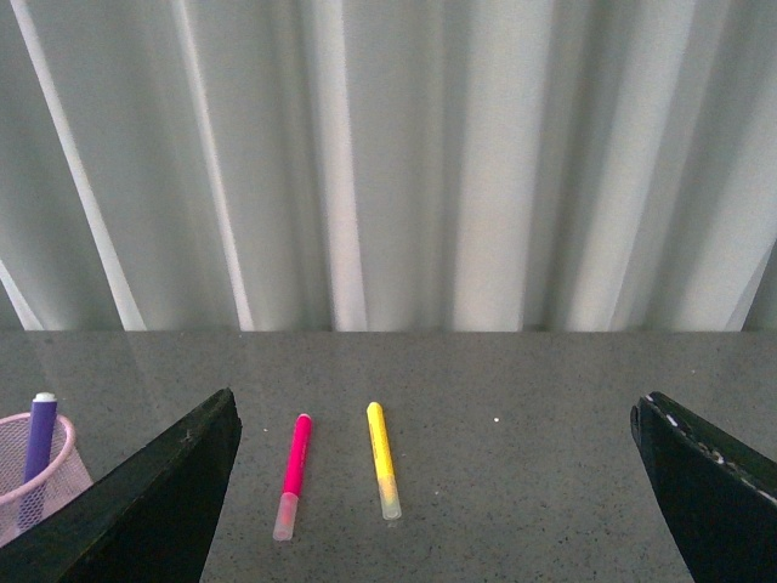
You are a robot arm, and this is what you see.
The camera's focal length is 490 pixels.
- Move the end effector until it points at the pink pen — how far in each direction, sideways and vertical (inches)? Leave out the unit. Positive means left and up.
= [3.7, -11.2]
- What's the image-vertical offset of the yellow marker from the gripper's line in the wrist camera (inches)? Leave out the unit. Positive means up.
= -11.2
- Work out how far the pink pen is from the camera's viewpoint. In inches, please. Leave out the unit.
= 16.7
